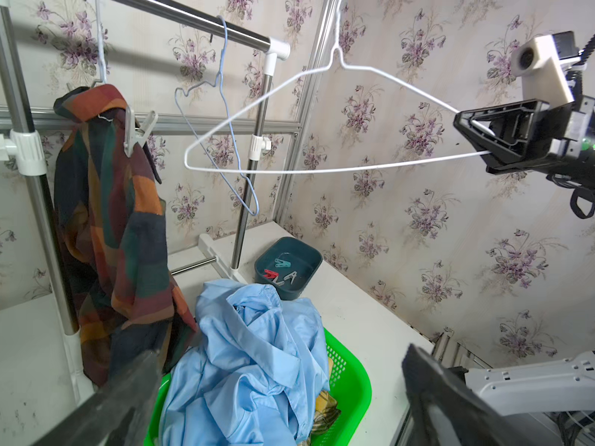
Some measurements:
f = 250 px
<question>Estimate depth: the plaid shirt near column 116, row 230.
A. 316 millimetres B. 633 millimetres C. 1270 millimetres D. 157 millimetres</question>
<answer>A</answer>
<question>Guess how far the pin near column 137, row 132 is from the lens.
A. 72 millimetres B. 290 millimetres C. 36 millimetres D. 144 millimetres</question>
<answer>B</answer>
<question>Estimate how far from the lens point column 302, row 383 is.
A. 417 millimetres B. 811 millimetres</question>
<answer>A</answer>
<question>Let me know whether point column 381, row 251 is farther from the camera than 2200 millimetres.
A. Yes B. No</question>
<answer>B</answer>
